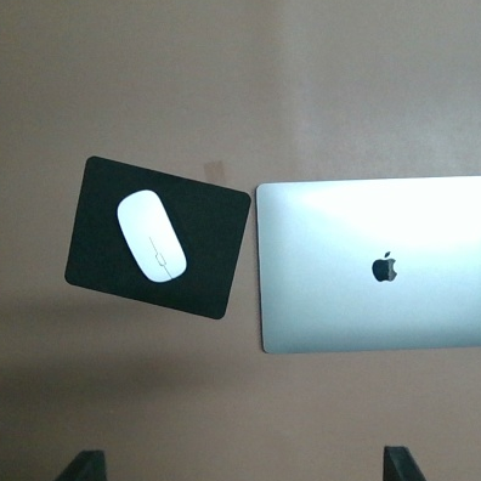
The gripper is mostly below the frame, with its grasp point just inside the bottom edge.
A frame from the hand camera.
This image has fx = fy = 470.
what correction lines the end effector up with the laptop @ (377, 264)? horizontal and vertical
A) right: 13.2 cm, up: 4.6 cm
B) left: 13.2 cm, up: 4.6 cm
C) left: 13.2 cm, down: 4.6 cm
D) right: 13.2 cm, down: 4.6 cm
A
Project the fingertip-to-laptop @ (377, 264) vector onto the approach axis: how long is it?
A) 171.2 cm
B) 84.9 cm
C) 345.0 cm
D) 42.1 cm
D
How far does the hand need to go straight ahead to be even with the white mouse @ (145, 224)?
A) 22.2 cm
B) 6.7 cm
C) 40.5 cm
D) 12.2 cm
C
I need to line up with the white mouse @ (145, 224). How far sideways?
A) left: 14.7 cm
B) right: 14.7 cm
A
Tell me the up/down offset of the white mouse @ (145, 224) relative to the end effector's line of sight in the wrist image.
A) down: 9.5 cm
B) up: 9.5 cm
B
